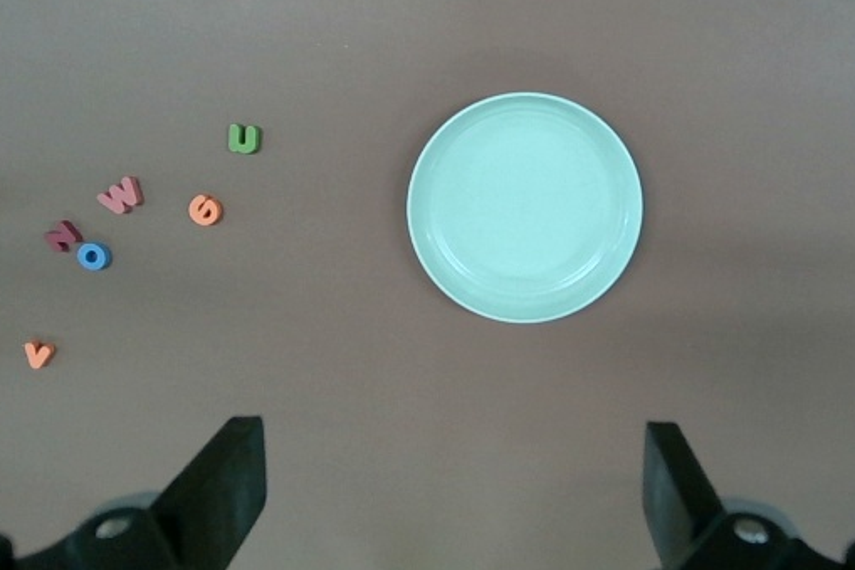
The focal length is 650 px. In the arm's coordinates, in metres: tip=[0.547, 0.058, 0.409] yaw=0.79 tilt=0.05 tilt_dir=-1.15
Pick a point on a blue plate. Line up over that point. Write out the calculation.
Blue plate: pixel (523, 209)
Going straight down, the gripper lands at: (494, 191)
Gap right in the picture ~ 0.025 m
Gap up in the picture ~ -0.016 m
Picture right, in the arm's axes = (cos(yaw), sin(yaw)) = (cos(0.79), sin(0.79)) = (0.704, 0.710)
Picture up, in the arm's axes = (-sin(yaw), cos(yaw)) = (-0.710, 0.704)
Move = gap right * picture right + gap up * picture up = 0.025 * (0.704, 0.710) + (-0.016) * (-0.710, 0.704) = (0.029, 0.006) m
Target = tip + move = (0.547, 0.058) + (0.029, 0.006) = (0.576, 0.064) m
Length of the move = sqrt(0.029**2 + 0.006**2) = 0.030 m
Lined up already (within 0.02 m)? 0.030 >= 0.02, so no
